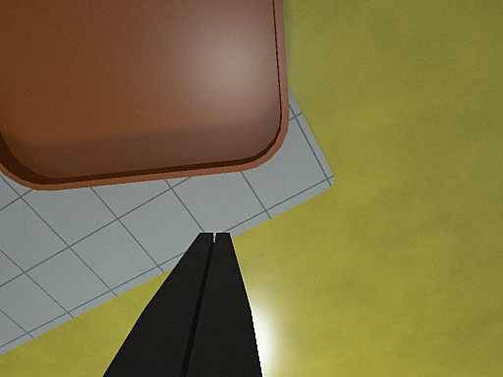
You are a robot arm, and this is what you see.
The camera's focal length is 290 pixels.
Q: Is the tray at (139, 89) positioned to the left or right of the gripper in this frame?
A: Left, that's it.
Q: Is the spot at (493, 158) positioned to the left or right of the gripper in this frame?
A: Right, that's it.
Q: Is the spot at (19, 205) positioned to the left or right of the gripper in this frame?
A: Left, that's it.
Q: Is the spot at (316, 296) positioned to the left or right of the gripper in this frame?
A: Right, that's it.
Q: Forward distance along the gripper's axis, fingertips to the tray?
A: Roughly 10.4 centimetres.
Q: If I'm looking through this camera, how far away is the spot at (493, 158)?
A: I'd say 18.9 centimetres.
